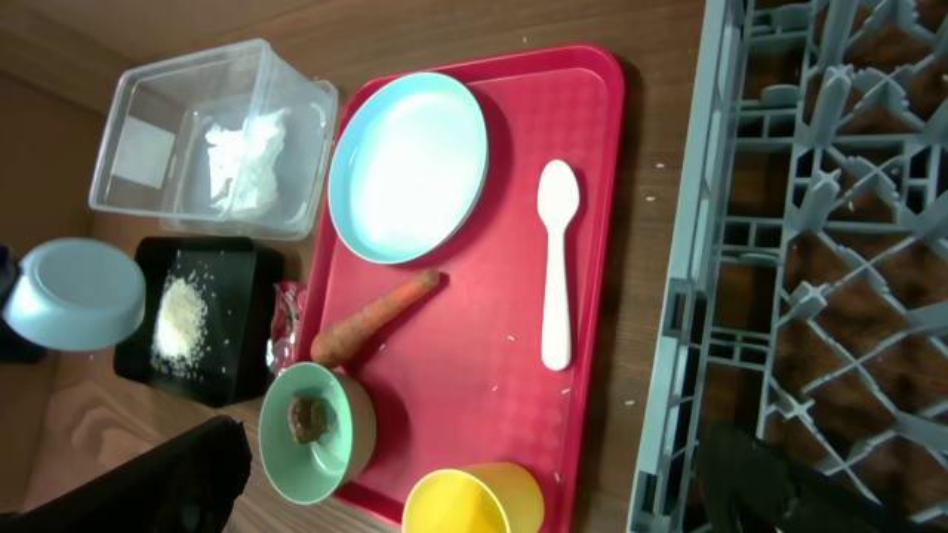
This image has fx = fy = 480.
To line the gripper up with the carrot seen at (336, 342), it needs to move 12.1 centimeters to the left.
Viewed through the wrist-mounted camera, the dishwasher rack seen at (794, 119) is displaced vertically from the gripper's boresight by 3.1 centimeters up.
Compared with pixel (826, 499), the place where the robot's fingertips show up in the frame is higher.
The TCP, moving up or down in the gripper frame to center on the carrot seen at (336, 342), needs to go 17.1 centimeters down.
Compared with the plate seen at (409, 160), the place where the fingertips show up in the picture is lower.
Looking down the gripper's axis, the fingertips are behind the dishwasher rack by 23.7 centimeters.
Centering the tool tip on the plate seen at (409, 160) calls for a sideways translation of 6.1 centimeters to the left.
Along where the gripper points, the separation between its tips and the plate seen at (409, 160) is 39.3 centimeters.
